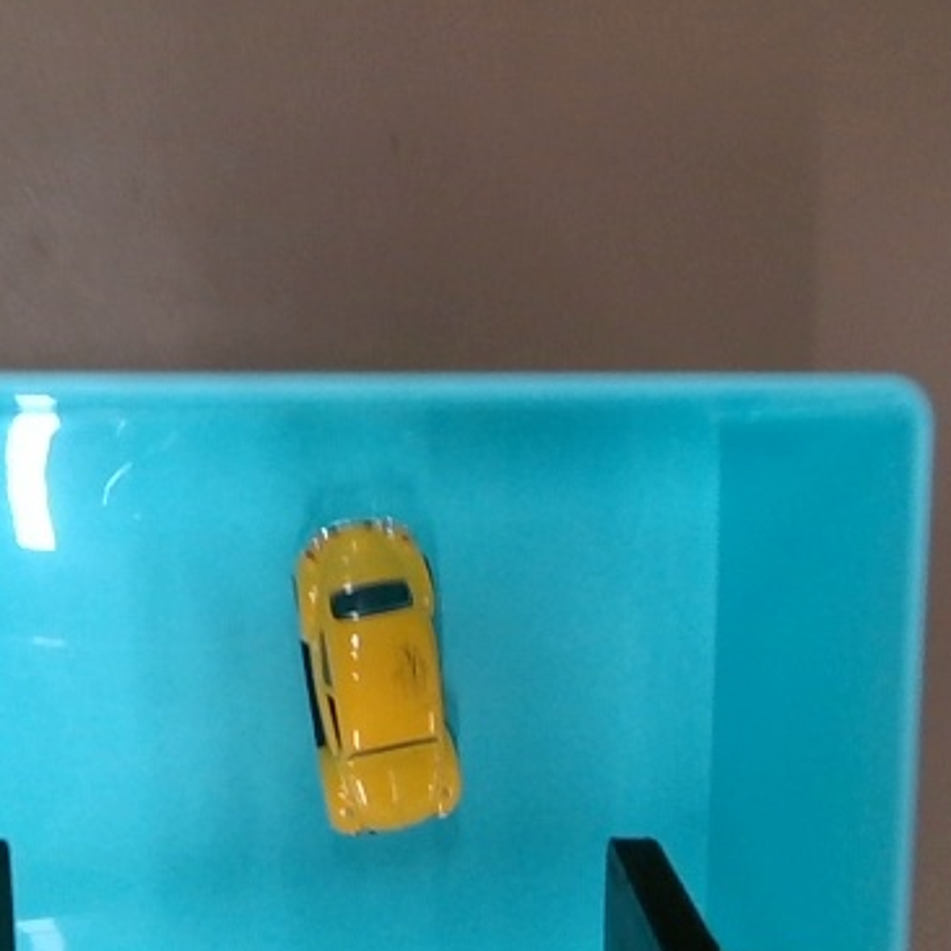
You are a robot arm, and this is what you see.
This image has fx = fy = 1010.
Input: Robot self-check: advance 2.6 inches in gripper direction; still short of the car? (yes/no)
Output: Yes
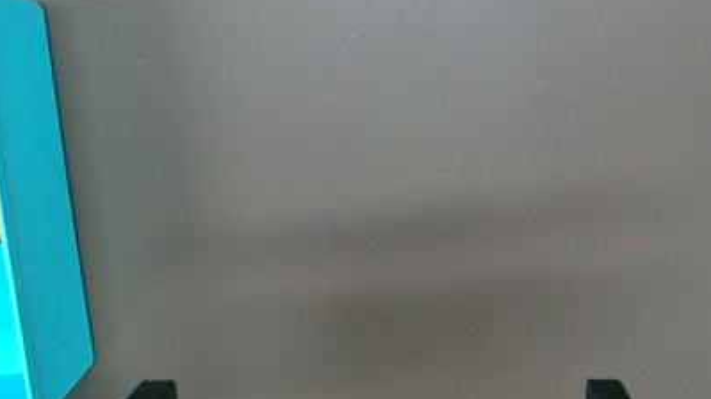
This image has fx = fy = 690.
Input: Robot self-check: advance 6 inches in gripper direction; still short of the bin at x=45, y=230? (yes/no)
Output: Yes
